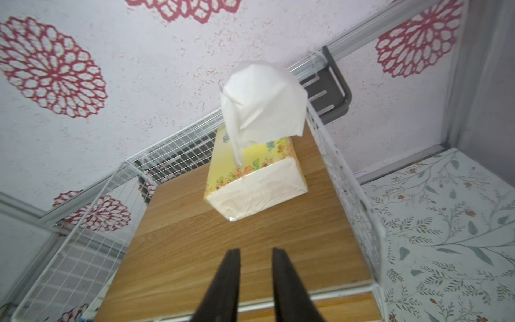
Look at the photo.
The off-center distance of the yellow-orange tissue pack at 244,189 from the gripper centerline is 0.5 inches to the left.
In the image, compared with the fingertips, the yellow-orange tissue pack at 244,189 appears higher.
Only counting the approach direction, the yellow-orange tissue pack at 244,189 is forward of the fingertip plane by 2.9 inches.
